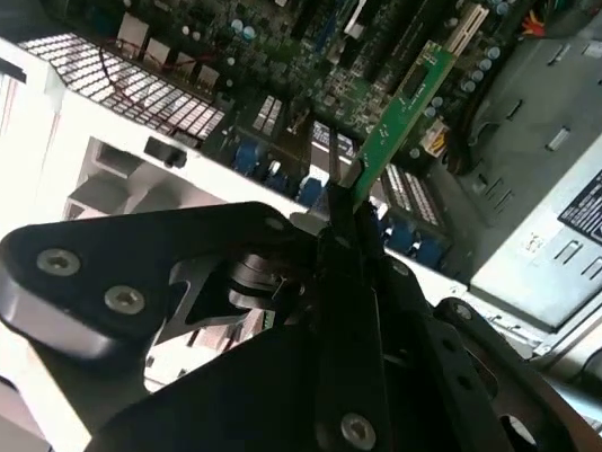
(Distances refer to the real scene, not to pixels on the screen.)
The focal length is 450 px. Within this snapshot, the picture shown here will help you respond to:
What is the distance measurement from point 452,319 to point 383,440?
2.40 inches

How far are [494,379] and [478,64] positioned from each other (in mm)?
279

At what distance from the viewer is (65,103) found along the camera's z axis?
0.205 m

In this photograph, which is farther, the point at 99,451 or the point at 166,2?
the point at 166,2

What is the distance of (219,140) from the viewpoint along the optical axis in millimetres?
273

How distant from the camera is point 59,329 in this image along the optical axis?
2.75 inches

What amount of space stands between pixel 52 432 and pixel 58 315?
0.020m

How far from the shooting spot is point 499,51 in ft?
1.034

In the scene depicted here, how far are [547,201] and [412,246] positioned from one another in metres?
0.081

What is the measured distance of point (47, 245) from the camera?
0.078 metres

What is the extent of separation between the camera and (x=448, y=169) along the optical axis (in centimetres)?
31.5

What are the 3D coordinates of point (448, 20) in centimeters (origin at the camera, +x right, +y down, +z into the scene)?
(10.2, -14.2, 30.9)

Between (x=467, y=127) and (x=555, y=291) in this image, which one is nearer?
(x=555, y=291)

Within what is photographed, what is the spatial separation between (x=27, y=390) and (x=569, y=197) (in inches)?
9.22

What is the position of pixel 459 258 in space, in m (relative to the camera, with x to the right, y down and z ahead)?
(0.095, 0.020, 0.264)

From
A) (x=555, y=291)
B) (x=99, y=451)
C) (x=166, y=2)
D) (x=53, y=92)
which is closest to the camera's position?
(x=99, y=451)

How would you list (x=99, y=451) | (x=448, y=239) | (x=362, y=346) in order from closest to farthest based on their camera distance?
(x=99, y=451) < (x=362, y=346) < (x=448, y=239)

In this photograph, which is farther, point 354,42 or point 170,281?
point 354,42

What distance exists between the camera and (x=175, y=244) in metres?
0.094

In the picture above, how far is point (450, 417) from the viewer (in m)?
0.074

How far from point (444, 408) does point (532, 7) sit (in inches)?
11.82

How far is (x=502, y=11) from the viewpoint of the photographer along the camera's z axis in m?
0.302

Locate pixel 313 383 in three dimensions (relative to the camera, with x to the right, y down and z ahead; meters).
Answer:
(0.002, 0.026, 0.072)
